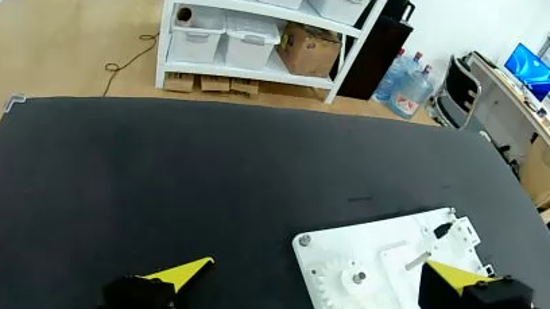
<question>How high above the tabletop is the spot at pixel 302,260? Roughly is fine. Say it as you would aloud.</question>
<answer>zero millimetres</answer>
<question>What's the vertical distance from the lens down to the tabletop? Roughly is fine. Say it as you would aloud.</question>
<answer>two hundred sixty-three millimetres</answer>
